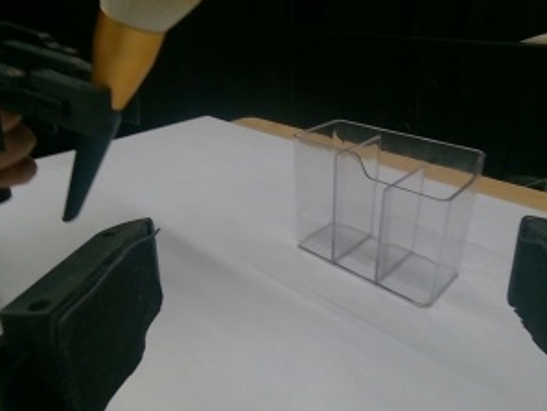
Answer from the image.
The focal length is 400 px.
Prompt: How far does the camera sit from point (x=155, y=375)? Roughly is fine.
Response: 24 centimeters.

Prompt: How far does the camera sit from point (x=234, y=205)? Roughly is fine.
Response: 43 centimeters.

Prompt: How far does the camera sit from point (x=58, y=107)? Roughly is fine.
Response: 20 centimeters.

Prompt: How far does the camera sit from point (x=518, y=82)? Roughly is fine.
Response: 160 centimeters.

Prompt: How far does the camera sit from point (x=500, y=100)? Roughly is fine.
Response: 170 centimeters.

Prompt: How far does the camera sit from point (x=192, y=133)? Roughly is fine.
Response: 66 centimeters.

